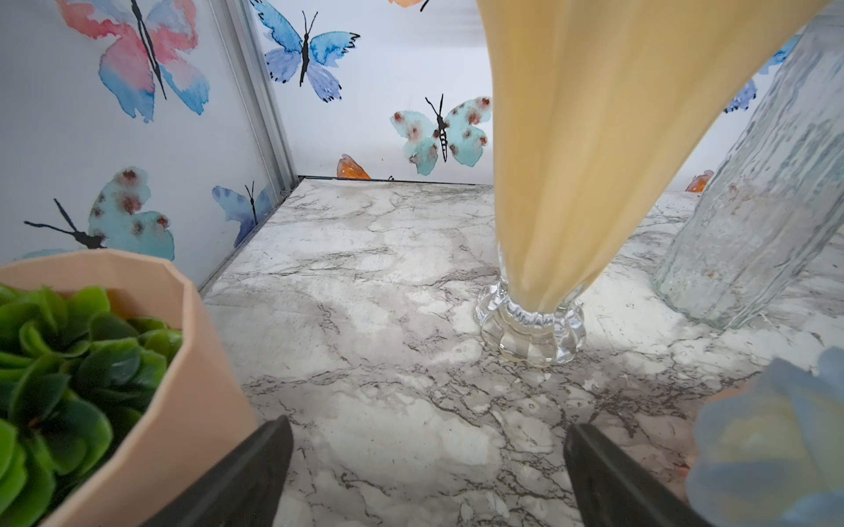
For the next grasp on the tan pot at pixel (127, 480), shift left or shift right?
I'd say left.

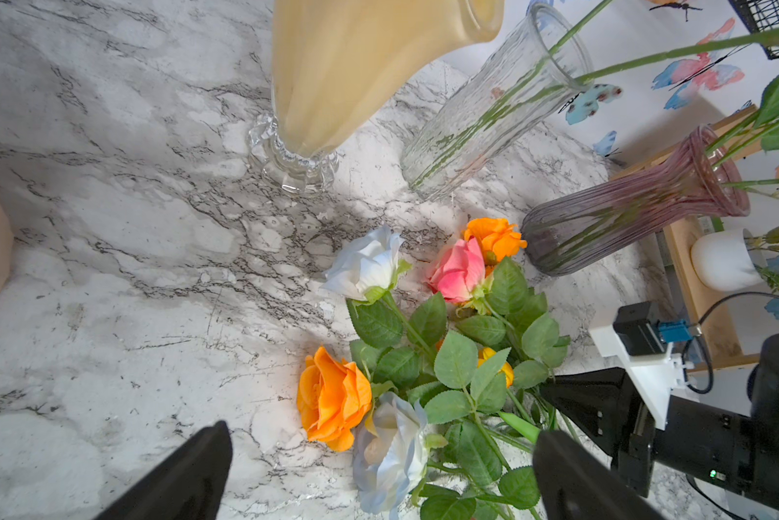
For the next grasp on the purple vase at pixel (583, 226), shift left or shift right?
I'd say right.

